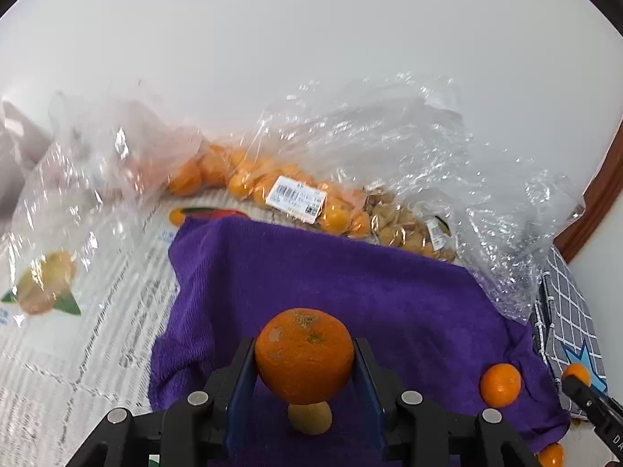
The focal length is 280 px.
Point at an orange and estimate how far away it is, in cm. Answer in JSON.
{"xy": [304, 349], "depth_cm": 10.0}
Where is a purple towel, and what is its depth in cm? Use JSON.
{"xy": [429, 323], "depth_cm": 24.2}
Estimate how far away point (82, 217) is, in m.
0.174
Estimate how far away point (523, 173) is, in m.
0.203
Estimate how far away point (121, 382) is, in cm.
13.2
